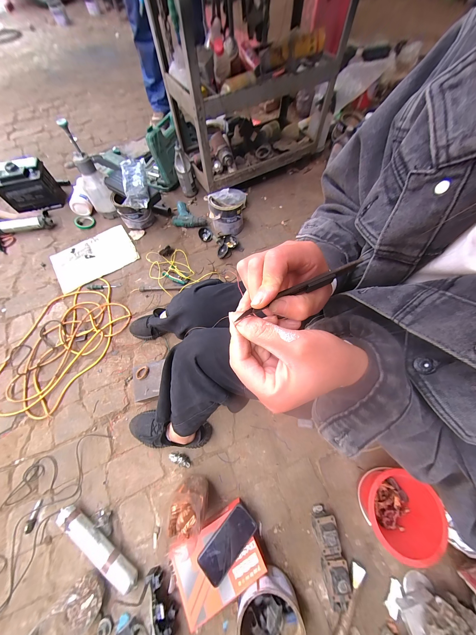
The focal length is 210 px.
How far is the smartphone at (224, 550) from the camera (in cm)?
54.1
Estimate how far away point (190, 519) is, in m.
0.513
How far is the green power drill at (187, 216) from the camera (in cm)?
106.9
